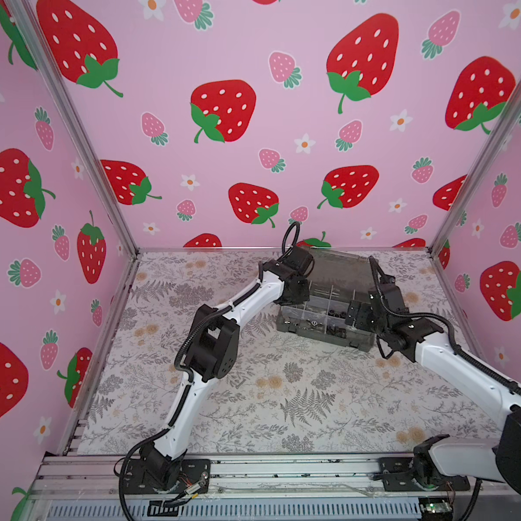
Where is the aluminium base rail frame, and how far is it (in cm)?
(288, 488), 74.4 cm
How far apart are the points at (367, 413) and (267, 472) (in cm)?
29.9
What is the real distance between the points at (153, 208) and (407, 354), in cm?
92.7
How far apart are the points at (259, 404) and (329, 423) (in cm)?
19.1
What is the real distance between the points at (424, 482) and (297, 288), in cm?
51.7
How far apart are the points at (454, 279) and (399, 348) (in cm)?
69.8
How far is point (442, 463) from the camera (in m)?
0.63
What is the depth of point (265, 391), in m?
0.89
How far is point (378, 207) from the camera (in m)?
1.13
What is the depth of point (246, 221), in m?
1.17
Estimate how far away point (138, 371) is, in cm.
92.6
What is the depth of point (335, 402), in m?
0.87
